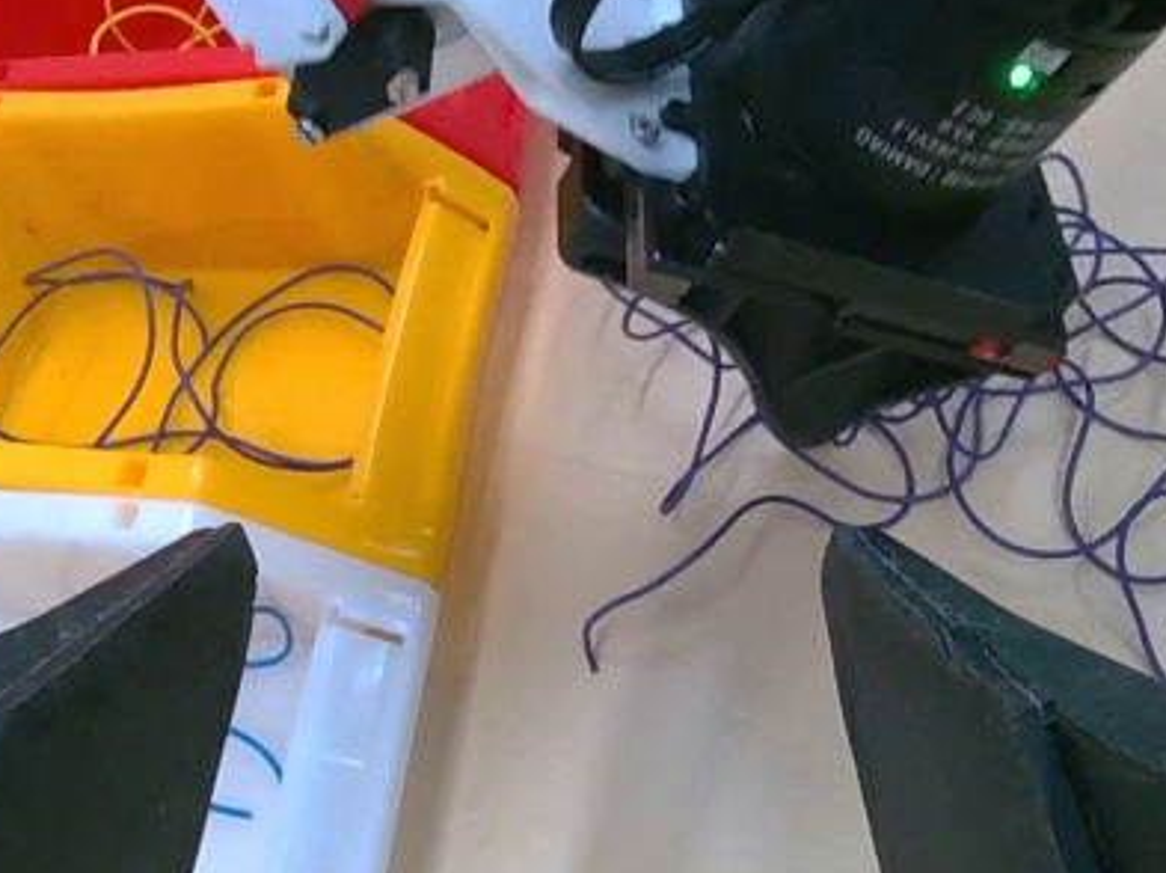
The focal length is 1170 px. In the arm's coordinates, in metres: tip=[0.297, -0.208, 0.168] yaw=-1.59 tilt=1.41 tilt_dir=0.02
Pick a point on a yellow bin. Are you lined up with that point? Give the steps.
Yellow bin: pixel (200, 182)
Spot straight below the gripper: (703, 795)
Error right in the picture: about -0.128 m
Error up in the picture: about 0.166 m
Picture right, in the arm's axes = (cos(yaw), sin(yaw)) = (cos(-1.59), sin(-1.59)) = (-0.019, -1.000)
Picture up, in the arm's axes = (-sin(yaw), cos(yaw)) = (1.000, -0.019)
Move = error right * picture right + error up * picture up = -0.128 * (-0.019, -1.000) + 0.166 * (1.000, -0.019) = (0.168, 0.125) m
New position = tip + move = (0.297, -0.208) + (0.168, 0.125) = (0.465, -0.083) m
Length of the move = sqrt(0.168^2 + 0.125^2) = 0.209 m
Lined up (within 0.02 m)? 0.209 >= 0.02, so no
